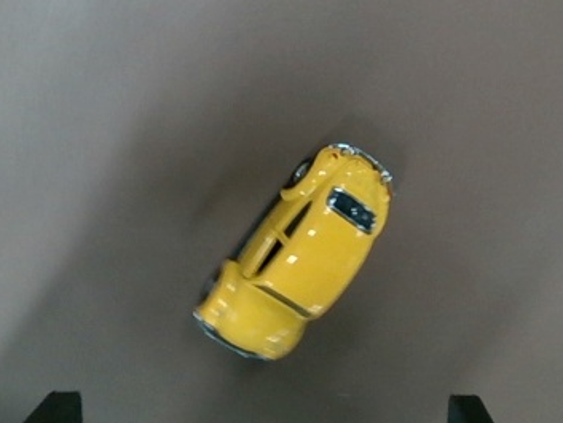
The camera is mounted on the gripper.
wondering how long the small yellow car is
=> About 10.8 cm.
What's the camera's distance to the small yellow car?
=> Maybe 26.5 cm.
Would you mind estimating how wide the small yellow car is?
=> That'd be about 5.0 cm.
